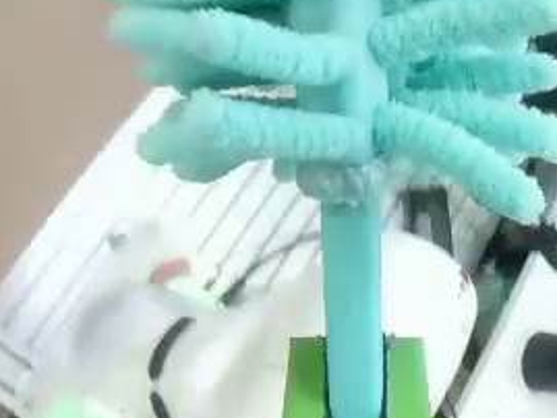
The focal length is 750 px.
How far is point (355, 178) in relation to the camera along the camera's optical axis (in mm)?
109

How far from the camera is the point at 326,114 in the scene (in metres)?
0.104

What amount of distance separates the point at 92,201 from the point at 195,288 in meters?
0.139

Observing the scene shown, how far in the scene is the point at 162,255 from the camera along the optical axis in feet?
2.528

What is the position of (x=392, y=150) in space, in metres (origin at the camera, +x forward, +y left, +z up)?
(0.107, -0.016, 0.008)

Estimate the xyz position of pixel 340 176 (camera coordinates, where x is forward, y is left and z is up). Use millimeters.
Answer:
(109, -9, 5)

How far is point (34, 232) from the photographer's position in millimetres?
567

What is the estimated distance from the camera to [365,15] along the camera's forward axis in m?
0.103

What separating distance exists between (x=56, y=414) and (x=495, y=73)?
0.682m

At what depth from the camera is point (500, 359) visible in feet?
2.932

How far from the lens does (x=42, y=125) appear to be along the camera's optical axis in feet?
1.887

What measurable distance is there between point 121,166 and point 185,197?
0.078 m

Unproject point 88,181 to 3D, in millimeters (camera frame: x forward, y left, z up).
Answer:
(744, 193, 28)

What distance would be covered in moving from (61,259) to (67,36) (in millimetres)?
238

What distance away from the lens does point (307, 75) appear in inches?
3.95

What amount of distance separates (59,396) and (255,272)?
0.255 m

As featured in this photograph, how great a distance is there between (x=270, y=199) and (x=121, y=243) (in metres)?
0.183

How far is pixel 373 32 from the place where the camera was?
104mm
